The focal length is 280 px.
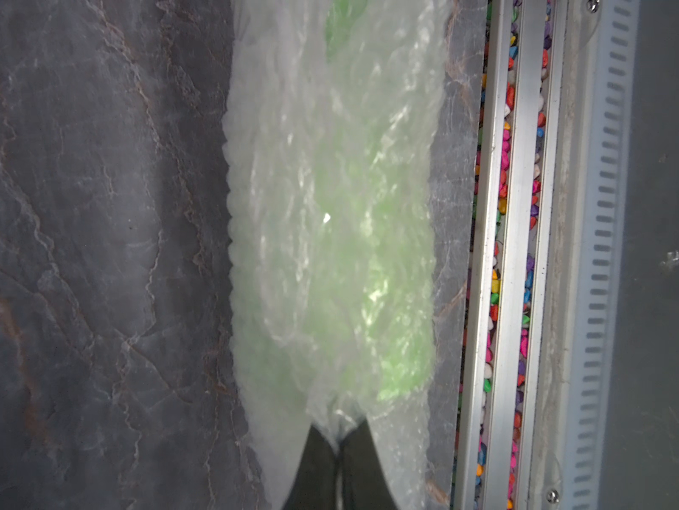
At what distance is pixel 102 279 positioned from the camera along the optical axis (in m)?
0.143

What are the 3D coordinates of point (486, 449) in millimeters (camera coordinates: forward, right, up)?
(217, 110, -135)

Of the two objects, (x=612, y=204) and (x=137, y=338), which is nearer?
(x=137, y=338)

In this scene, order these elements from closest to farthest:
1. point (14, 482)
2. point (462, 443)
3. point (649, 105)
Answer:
point (14, 482)
point (462, 443)
point (649, 105)

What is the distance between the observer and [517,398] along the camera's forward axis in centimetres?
22.6

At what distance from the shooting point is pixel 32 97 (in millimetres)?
132

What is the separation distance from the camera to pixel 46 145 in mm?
135

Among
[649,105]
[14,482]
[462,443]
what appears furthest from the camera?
[649,105]

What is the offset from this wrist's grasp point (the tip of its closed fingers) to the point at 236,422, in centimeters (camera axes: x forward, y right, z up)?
(6.8, -5.7, -4.1)

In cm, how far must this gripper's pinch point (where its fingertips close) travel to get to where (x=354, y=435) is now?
2.3

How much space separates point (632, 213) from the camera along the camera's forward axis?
239 mm

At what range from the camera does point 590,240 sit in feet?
0.749

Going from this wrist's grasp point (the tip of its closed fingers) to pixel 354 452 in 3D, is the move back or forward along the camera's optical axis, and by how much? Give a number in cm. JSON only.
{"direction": "back", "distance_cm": 2.6}

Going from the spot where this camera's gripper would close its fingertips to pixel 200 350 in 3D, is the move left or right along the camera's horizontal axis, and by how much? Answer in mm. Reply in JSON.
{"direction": "left", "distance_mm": 75}

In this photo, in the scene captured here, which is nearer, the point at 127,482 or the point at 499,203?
the point at 127,482

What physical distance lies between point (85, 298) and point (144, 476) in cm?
9.5

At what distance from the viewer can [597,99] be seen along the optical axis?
225mm

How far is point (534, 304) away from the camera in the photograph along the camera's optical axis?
0.222 metres

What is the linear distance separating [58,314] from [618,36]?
416 mm

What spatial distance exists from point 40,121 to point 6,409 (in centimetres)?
13.2

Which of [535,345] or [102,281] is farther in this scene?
[535,345]

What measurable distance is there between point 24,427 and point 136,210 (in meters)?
0.114

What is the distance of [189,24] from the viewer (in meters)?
0.148

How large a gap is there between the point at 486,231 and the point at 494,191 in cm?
2.8

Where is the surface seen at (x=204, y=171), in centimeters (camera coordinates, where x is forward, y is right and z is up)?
(15.4, -7.4, 4.3)

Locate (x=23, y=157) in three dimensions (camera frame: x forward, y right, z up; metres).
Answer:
(0.133, -0.153, 0.044)

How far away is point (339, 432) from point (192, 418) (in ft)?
0.409
